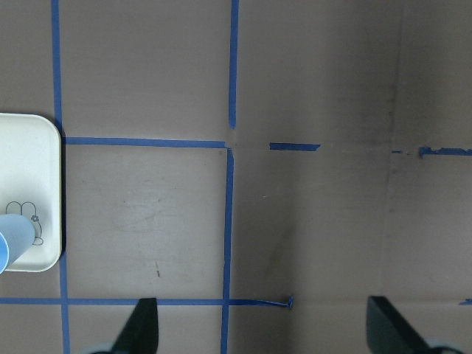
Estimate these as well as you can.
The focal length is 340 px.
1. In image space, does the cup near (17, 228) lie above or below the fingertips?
The cup near (17, 228) appears above the fingertips in the frame.
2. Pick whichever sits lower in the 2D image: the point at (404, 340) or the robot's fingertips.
In the 2D image, the point at (404, 340) appears lower than the robot's fingertips.
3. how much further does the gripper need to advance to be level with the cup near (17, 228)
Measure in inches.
Looking down the gripper's axis, the fingertips are behind the cup near (17, 228) by 11.0 inches.
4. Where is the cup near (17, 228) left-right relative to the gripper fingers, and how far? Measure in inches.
Relative to the jaws, the side-to-side position of the cup near (17, 228) is 11.8 inches to the left.
